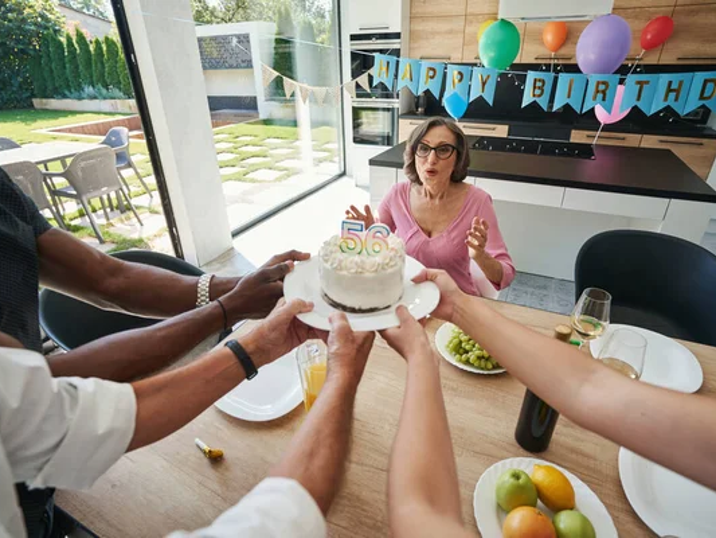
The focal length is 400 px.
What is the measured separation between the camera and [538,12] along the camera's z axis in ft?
12.9

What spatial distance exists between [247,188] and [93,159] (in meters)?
2.00

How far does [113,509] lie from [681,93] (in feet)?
10.4

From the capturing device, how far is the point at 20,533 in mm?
505

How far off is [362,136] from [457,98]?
2715mm

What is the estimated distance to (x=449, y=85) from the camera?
265 centimetres

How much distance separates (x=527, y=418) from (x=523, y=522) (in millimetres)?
252

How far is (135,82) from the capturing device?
2937mm

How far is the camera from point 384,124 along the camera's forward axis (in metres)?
5.52

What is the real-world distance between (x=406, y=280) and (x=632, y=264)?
125cm

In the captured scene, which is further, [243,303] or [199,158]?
[199,158]

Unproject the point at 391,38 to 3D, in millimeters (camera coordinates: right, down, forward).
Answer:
(418, -2851, 4942)

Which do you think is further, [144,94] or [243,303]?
[144,94]

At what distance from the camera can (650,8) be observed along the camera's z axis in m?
3.86

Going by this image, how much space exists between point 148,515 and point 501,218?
3.19 metres

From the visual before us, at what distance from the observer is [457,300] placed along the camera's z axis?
109cm

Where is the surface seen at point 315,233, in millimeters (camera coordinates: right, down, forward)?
(-482, -401, 4508)

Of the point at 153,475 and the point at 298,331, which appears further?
the point at 298,331

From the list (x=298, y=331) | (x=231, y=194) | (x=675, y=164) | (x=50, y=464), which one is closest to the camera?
(x=50, y=464)

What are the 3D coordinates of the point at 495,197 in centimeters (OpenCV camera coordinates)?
(96, -50, 278)

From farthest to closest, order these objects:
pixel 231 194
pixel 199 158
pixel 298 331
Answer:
1. pixel 231 194
2. pixel 199 158
3. pixel 298 331

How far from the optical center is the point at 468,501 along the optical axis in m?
0.79

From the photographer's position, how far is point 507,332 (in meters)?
0.93
